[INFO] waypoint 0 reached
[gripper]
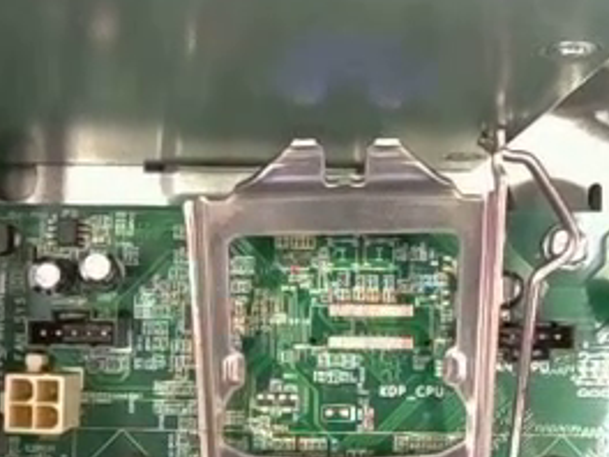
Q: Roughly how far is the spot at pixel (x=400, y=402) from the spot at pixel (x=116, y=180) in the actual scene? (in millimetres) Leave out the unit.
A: 67
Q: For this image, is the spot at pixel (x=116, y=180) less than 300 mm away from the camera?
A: Yes.
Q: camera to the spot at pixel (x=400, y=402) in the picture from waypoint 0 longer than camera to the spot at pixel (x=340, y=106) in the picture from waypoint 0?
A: Yes.
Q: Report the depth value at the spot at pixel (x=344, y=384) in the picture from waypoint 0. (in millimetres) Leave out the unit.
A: 162
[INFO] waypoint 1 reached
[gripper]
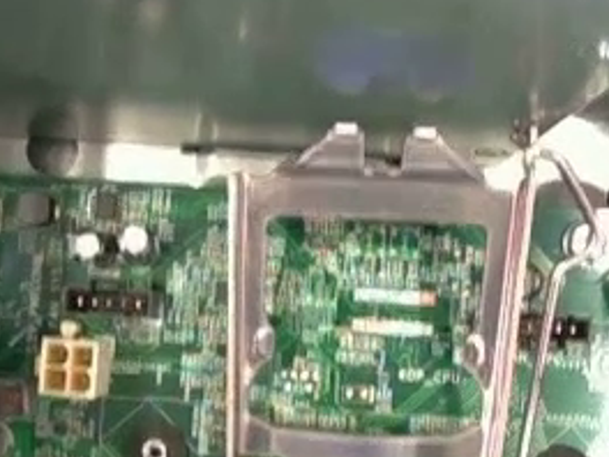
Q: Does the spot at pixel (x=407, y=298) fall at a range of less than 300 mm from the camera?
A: Yes.
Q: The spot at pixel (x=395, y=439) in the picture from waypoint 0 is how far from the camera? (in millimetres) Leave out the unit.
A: 162
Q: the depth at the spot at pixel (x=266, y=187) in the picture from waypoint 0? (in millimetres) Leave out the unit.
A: 138
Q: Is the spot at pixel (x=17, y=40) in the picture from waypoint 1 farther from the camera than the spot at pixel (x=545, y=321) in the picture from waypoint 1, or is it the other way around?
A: spot at pixel (x=545, y=321) in the picture from waypoint 1
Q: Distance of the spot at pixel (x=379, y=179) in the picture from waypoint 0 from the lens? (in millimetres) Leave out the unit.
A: 137
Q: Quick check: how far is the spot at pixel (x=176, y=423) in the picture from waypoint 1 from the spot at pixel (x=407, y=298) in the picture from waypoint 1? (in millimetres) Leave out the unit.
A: 49
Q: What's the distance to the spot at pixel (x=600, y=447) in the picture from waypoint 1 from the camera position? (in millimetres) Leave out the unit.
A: 169
